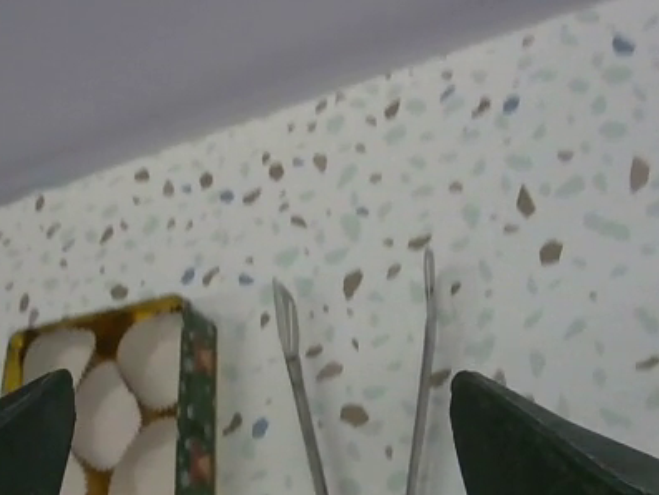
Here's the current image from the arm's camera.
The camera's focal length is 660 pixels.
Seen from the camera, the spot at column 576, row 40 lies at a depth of 549 millimeters.
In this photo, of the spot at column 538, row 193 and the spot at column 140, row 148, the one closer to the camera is the spot at column 538, row 193.
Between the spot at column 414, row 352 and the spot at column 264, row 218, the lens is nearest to the spot at column 414, row 352.
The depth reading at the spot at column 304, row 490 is 431 millimeters.
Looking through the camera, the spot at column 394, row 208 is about 524 millimeters away.
